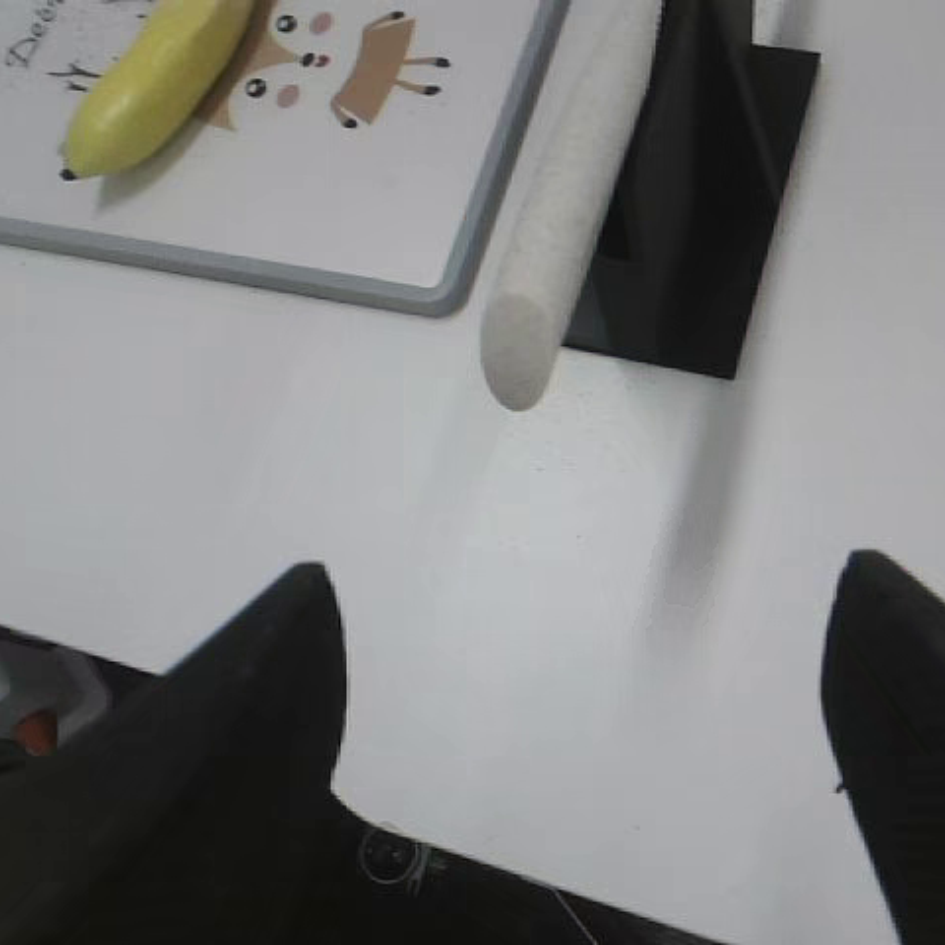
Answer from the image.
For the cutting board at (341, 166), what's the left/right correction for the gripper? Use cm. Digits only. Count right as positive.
-10.0

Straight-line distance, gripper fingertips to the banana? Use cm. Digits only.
39.3

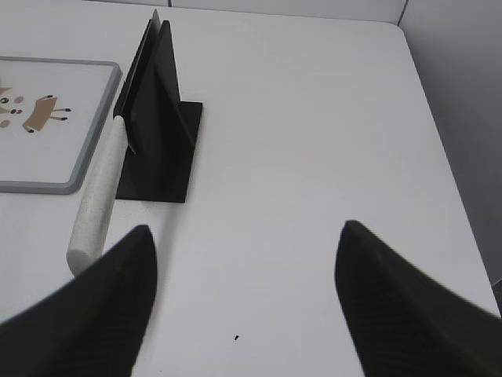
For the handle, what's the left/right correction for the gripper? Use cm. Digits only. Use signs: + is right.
-10.5

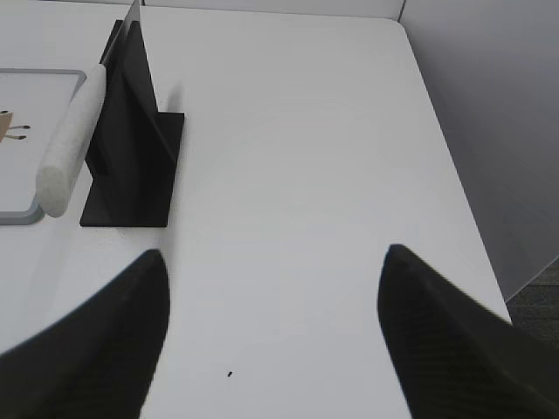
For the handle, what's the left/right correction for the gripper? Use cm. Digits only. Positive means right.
-12.3

